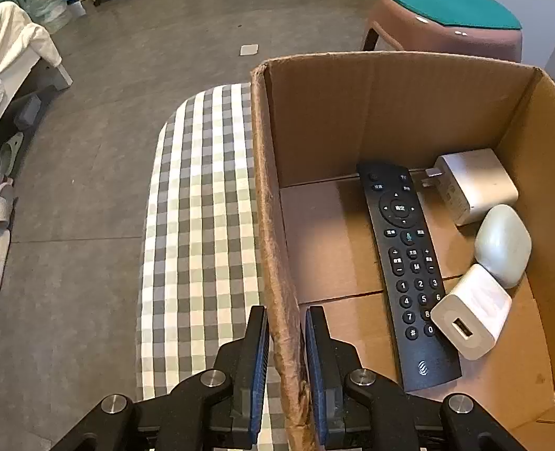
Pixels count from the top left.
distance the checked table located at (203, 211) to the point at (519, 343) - 25 centimeters
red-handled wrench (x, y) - no red-handled wrench in view
